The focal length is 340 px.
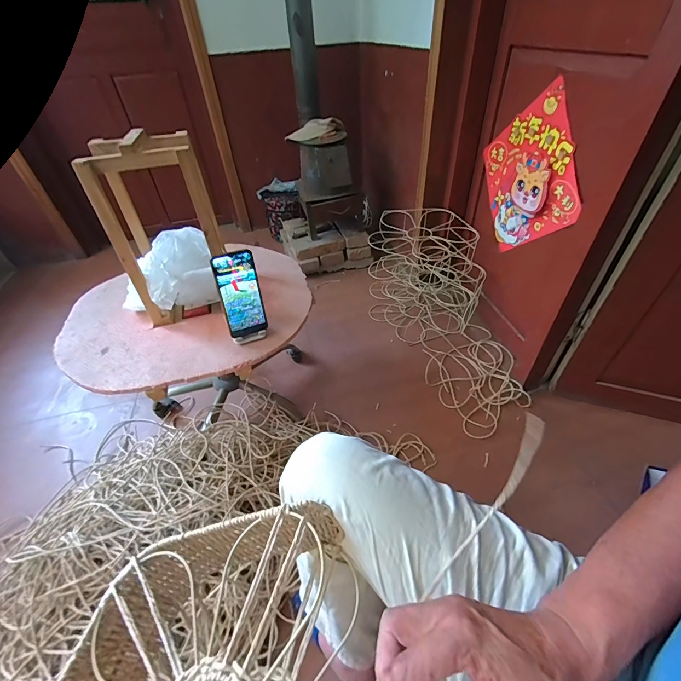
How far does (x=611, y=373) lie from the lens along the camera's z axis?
92.9cm

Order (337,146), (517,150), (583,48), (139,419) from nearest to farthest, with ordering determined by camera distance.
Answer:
(583,48) < (517,150) < (139,419) < (337,146)

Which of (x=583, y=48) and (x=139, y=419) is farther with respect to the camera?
(x=139, y=419)

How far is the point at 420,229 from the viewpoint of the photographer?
1.167 meters

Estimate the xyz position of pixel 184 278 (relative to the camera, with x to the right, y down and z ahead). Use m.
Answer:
(-0.316, -0.126, 0.690)

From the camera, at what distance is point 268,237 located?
1828mm

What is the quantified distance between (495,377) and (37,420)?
1455 millimetres

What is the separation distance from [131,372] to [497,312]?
1.093 meters

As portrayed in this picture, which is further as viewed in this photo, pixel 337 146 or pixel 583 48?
pixel 337 146

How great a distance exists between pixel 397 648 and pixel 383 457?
0.190 meters

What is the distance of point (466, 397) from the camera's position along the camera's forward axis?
40.47 inches

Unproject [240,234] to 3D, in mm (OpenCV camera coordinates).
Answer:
(-537, -572, 1826)

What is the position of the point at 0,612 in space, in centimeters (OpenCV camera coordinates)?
(-65.2, 52.3, 65.2)

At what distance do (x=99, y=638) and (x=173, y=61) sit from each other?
6.210 ft

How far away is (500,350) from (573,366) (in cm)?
24.1

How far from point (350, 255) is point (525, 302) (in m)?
0.763

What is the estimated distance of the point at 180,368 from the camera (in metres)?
0.642

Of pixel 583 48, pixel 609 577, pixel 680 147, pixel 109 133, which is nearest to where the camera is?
pixel 609 577

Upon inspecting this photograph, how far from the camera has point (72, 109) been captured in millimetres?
1444

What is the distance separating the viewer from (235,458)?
833 mm

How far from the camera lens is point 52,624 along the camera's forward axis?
23.90 inches

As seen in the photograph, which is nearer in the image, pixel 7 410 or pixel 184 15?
pixel 7 410

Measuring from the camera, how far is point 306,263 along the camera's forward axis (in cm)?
149.2
